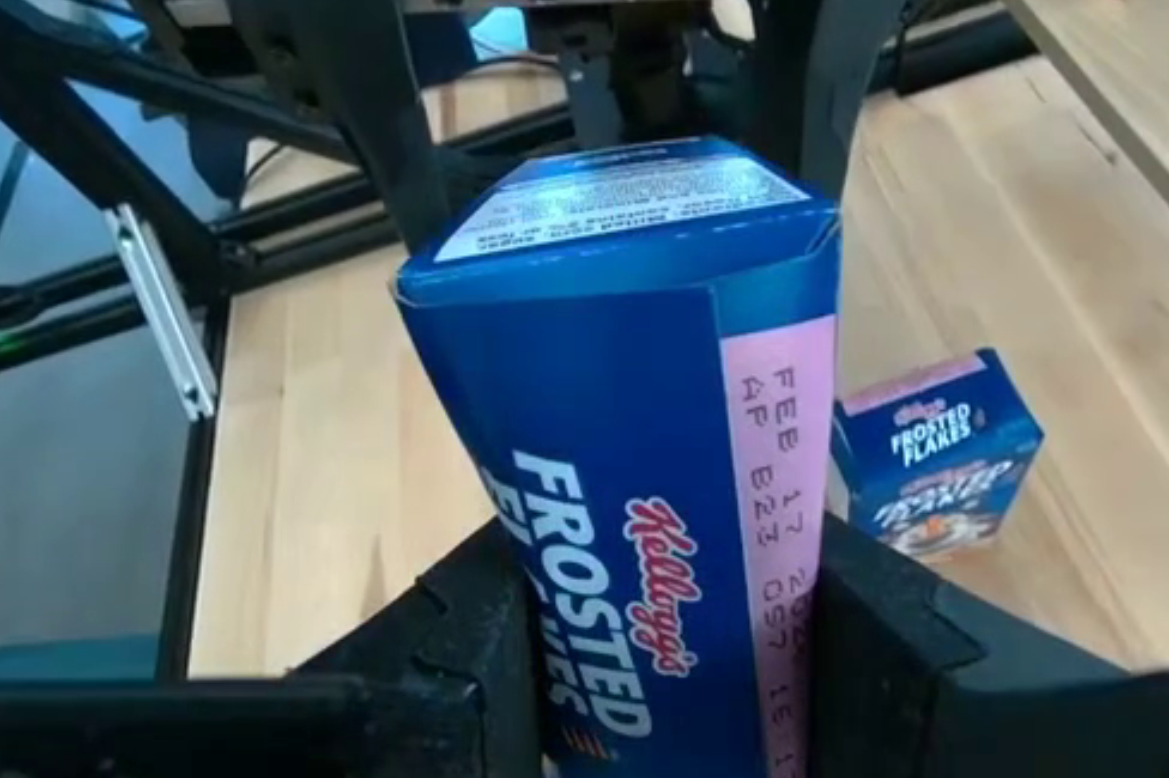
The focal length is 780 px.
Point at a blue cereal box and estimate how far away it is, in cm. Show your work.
Location: (940, 436)
Edge pixels: (849, 489), (1037, 427)
Apparent size = √((1037 − 849)² + (489 − 427)²) = 198 px
Physical size ≈ 7.2 cm
Distance from the camera = focal length × physical size / apparent size = 780 × 7.2 / 198 = 28.4 cm
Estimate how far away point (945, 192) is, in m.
0.49
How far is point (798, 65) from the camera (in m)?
0.16
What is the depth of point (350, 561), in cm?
46.2
